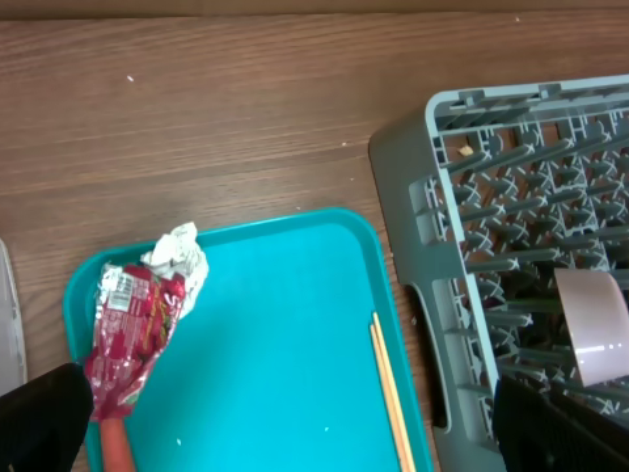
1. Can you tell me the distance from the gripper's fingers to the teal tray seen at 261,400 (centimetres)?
33.5 centimetres
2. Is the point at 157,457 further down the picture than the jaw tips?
yes
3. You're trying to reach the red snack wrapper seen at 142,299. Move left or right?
left
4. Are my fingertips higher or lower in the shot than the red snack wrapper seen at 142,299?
lower
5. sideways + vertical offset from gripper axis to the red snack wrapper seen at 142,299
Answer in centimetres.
left: 12.8 centimetres, down: 13.3 centimetres
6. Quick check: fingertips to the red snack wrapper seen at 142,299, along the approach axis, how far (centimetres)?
22.8 centimetres
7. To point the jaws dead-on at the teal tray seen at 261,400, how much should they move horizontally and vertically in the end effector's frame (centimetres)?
left: 3.1 centimetres, down: 24.6 centimetres
